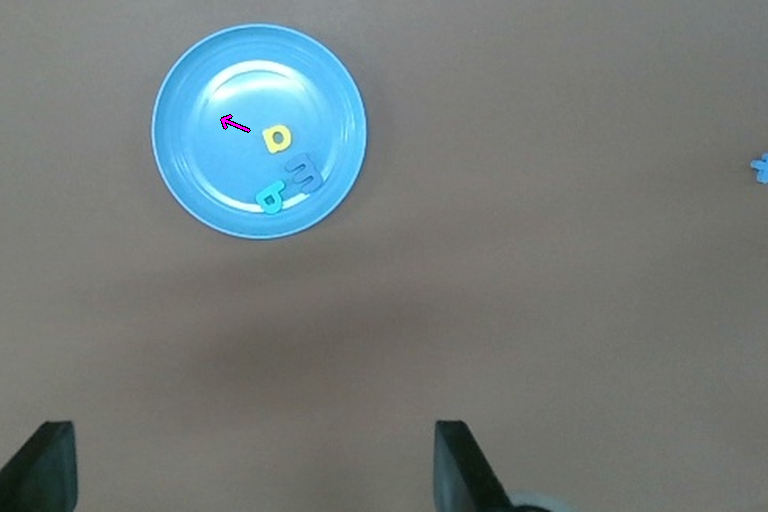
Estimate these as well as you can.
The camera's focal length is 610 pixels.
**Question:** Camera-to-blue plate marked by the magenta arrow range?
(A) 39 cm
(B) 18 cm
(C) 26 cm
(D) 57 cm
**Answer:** D

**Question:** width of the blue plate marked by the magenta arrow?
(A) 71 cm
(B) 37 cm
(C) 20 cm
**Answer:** C

